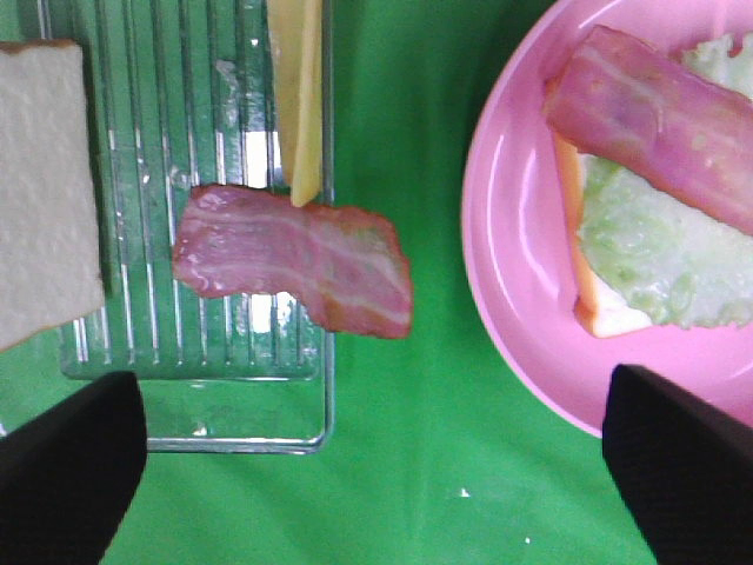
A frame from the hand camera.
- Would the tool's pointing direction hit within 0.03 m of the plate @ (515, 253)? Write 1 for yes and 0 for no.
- 0
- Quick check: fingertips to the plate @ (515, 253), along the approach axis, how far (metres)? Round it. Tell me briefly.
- It's 0.14 m.
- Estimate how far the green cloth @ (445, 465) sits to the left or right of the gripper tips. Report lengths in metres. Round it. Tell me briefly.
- 0.04 m right, roughly.
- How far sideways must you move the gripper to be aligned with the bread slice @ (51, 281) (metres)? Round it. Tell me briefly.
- Probably 0.12 m left.
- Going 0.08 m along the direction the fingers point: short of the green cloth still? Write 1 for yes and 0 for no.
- 1
